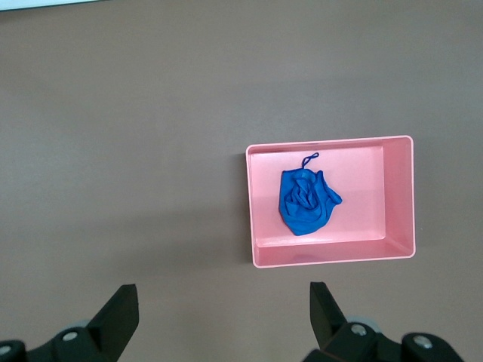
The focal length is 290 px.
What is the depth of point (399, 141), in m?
0.586
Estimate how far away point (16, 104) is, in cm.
64.6
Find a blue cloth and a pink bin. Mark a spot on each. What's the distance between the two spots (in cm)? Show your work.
Blue cloth: at (309, 201), depth ~ 62.4 cm
Pink bin: at (367, 170), depth ~ 65.5 cm
Difference across the image ~ 15.5 cm
Depth difference = 65.5 - 62.4 = 3.1 cm
Distance = sqrt(difference across the image**2 + depth difference**2) = sqrt(15.5**2 + 3.1**2) = 15.8 cm
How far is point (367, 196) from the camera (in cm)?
66.0
